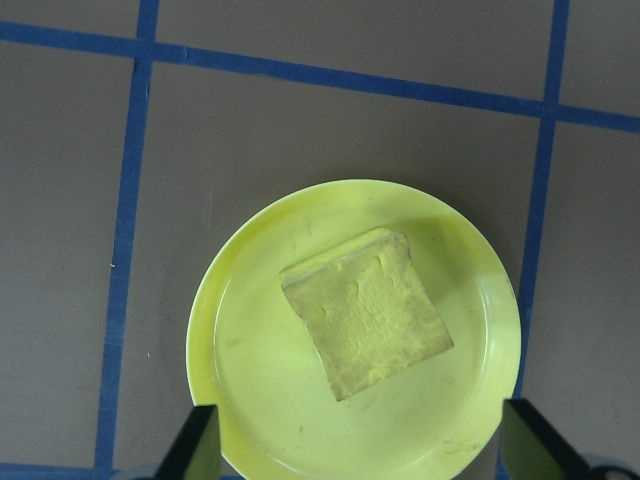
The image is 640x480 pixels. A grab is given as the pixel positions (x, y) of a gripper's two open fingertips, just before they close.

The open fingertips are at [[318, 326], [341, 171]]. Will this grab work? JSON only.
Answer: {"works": false, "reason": "finger_hits_object"}

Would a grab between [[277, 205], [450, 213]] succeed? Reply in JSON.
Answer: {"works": false, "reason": "slips"}

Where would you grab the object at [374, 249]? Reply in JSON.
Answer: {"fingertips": [[288, 337], [426, 269]]}

